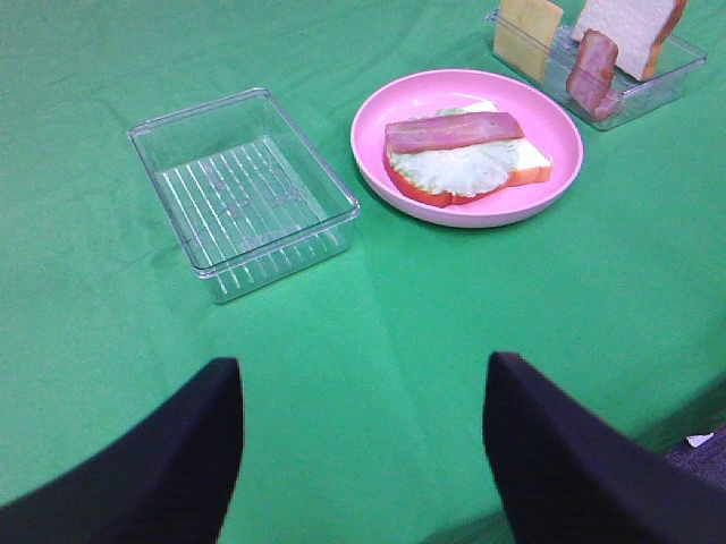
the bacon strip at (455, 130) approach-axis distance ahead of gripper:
0.422 m
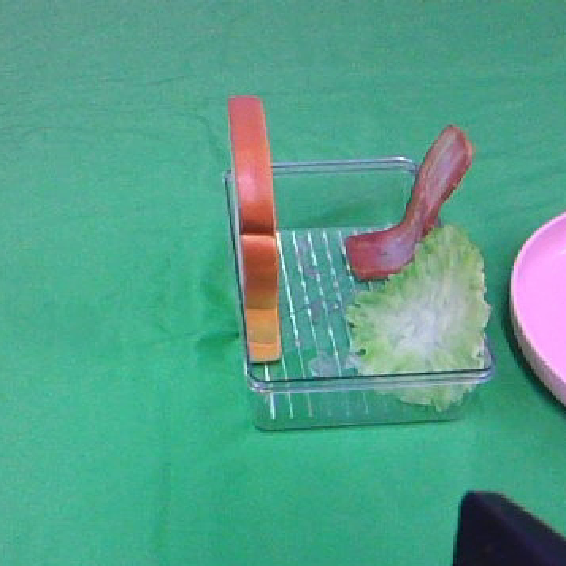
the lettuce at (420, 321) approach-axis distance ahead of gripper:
0.357 m
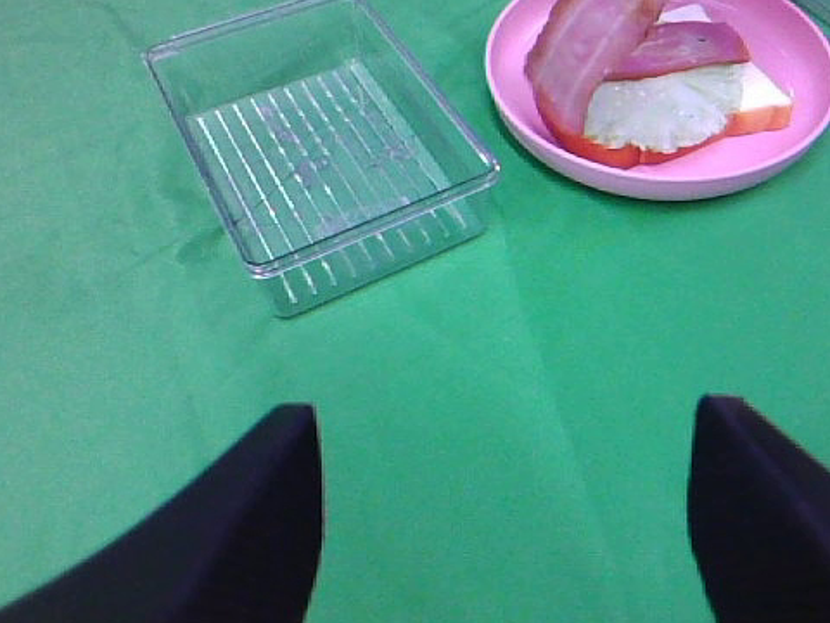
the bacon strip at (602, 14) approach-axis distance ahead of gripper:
0.353 m
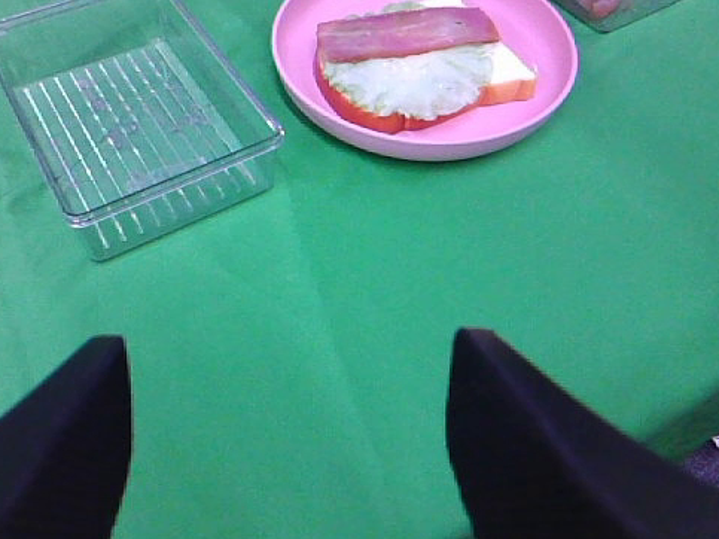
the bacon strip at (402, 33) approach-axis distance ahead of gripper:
0.419 m
